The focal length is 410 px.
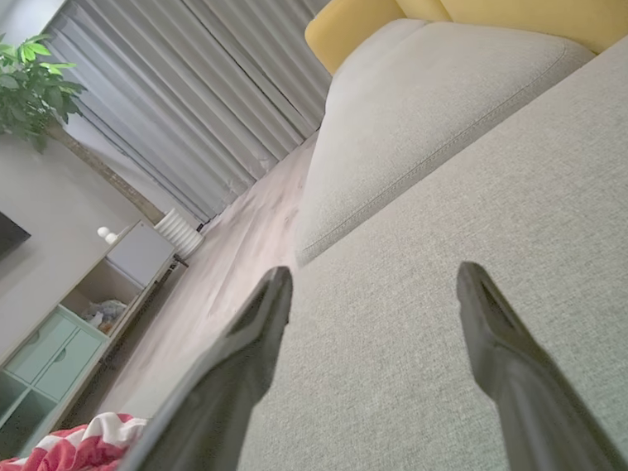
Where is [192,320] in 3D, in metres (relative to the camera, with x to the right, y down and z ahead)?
(-0.613, 0.438, 2.178)

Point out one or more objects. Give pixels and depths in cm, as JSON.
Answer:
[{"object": "garment", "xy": [55, 465], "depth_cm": 40.5}]

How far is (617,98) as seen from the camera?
0.280m

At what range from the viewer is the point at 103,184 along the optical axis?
11.944ft

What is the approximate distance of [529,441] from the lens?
2.46 inches

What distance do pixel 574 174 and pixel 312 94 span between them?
3.639m

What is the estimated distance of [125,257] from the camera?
113.42 inches

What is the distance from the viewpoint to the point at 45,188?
3.197m

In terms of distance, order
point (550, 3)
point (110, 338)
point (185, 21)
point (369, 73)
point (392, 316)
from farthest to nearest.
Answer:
1. point (185, 21)
2. point (110, 338)
3. point (369, 73)
4. point (550, 3)
5. point (392, 316)

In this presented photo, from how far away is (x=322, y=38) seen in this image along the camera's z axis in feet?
8.915

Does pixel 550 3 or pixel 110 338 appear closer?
pixel 550 3

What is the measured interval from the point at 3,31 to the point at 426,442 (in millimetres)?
4642

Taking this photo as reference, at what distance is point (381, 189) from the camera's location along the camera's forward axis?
63.3cm

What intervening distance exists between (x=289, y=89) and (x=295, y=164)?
0.826 m

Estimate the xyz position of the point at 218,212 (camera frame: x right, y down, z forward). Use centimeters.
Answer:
(-95.0, -22.9, 429.1)

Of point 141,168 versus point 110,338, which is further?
point 141,168

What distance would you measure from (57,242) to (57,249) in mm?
61

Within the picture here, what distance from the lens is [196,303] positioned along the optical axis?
2.375 m
